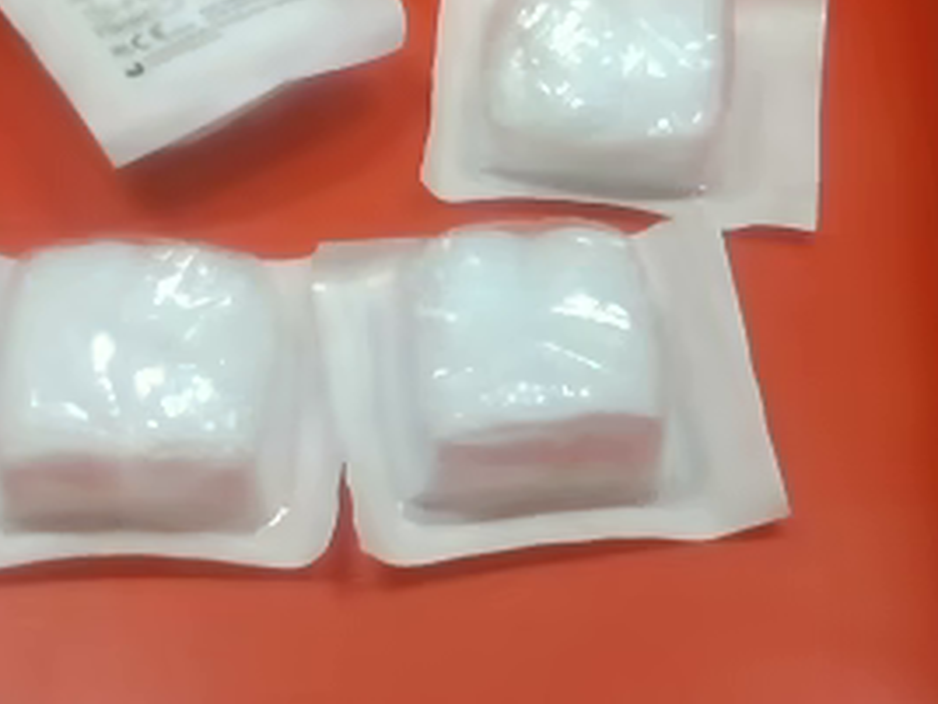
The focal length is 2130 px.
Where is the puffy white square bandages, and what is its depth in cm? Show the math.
Pixel: (523, 366)
Endpoints: (537, 232), (537, 509)
Apparent span = 509 - 232 = 277 px
Real span: about 5.4 cm
Depth = focal length * real span / apparent span = 2130 * 5.4 / 277 = 41.5 cm
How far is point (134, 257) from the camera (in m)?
0.406
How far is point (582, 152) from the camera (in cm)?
44.5
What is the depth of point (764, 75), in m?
0.475
